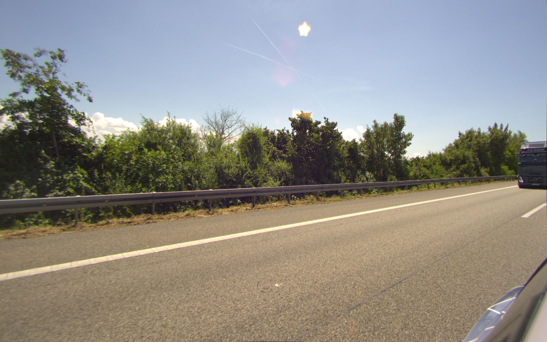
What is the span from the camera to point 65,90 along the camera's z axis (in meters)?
10.1

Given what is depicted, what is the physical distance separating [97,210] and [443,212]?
11.8 meters

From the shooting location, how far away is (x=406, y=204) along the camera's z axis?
466 inches

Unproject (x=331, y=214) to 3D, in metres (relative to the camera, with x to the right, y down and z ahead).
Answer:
(2.05, 1.47, 9.34)

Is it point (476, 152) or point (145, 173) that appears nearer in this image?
point (145, 173)

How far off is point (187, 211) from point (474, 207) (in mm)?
10959

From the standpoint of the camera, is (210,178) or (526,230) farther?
(210,178)

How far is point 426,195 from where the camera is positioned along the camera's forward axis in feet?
51.2

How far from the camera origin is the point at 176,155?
12214 millimetres

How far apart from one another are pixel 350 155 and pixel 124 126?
16.0 metres

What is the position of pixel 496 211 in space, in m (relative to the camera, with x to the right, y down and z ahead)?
(7.82, 1.45, 9.75)

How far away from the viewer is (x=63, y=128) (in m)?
10.0

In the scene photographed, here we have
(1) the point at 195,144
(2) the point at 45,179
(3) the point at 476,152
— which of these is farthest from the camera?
(3) the point at 476,152

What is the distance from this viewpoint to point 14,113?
9.19m

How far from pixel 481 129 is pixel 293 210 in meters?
49.7

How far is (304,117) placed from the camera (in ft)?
58.4

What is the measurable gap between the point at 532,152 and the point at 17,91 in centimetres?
3425

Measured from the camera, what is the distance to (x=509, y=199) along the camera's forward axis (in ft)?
44.6

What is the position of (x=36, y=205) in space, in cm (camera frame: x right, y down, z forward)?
(-560, 87, 679)

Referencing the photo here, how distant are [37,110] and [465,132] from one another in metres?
56.2

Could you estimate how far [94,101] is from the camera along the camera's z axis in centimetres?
1070

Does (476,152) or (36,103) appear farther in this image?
(476,152)

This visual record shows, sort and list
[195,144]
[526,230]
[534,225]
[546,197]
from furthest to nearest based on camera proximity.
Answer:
[546,197], [195,144], [534,225], [526,230]
